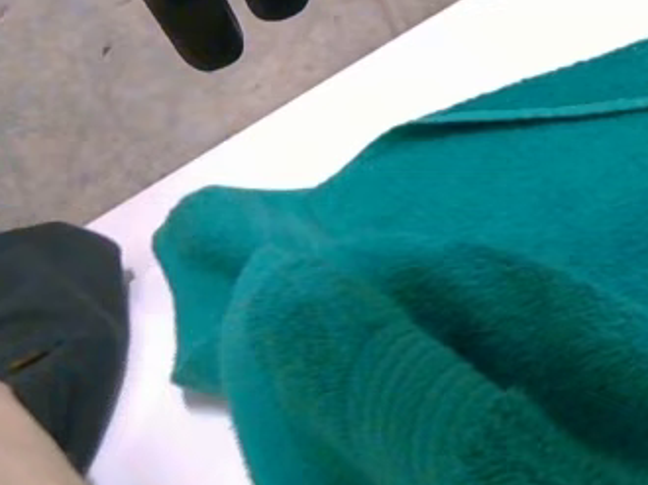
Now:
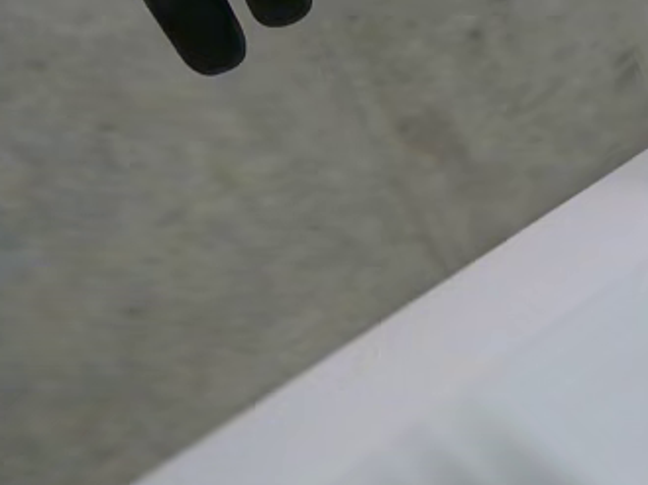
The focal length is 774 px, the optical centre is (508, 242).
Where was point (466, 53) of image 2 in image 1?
out of view
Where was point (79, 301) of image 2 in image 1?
[54, 34]
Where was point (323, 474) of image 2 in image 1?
[288, 181]
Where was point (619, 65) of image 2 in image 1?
out of view
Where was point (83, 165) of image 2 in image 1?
out of view
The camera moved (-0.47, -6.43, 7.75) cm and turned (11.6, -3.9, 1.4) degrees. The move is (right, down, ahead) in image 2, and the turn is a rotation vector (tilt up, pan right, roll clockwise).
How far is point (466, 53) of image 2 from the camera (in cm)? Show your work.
In image 1: out of view, so can't triangulate
Estimated depth ≈ 58.5 cm
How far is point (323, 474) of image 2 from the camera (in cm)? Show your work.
In image 1: (288, 181)
Lens distortion: small
Without the rotation = (288, 181) rotated by (-11.6, 3.9, -1.4) degrees = (344, 343)
Parallax in y = 343 - 474 = -131 px
Pixels from centre = 343 - 242 = 101 px
Depth = (focal length * move down - pixels from centre * move ahead) / parallax = (774 * (-6.43) - 101 * 7.75) / (-131) = (-4976.82 - 782.75) / (-131) = -5759.57 / (-131) = 44.0 cm
